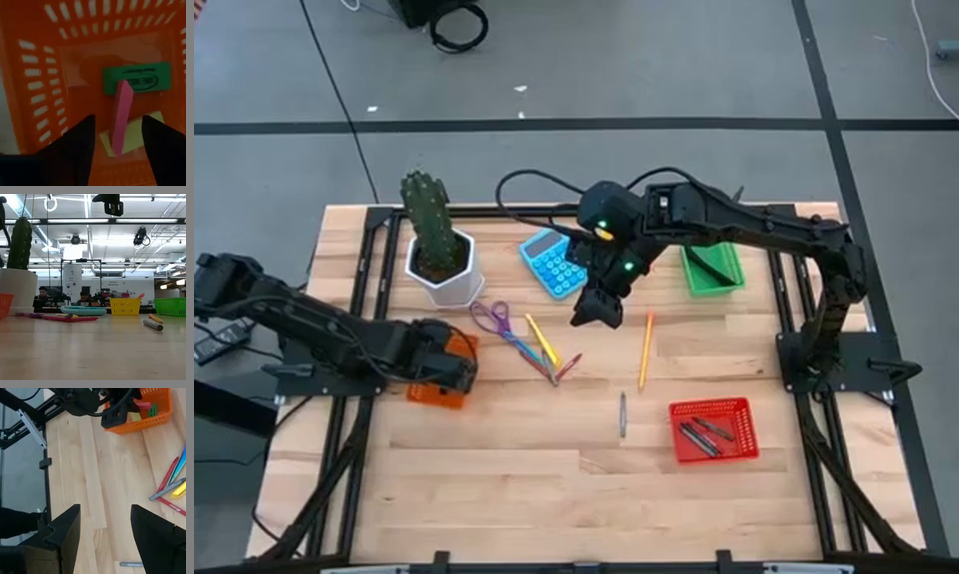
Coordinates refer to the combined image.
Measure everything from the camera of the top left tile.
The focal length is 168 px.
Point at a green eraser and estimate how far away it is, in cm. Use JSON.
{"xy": [137, 78], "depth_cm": 12.0}
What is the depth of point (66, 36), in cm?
10.9
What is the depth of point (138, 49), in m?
0.12
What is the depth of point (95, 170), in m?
0.14
